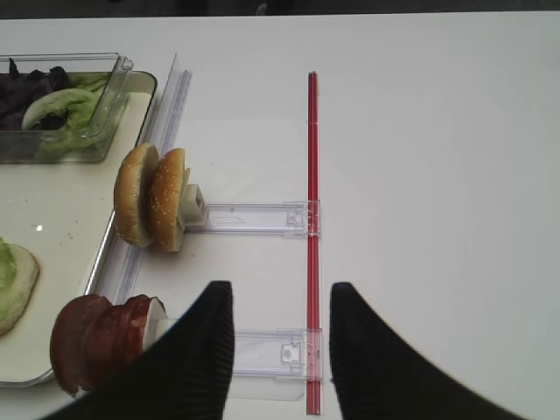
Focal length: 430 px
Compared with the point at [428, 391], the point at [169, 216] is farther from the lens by 27.1 cm.
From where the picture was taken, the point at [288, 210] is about 41.9 cm away.
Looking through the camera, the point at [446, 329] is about 34.3 cm away.
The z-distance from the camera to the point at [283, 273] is 37.8 cm.
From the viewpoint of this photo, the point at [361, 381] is 7.1 cm away.
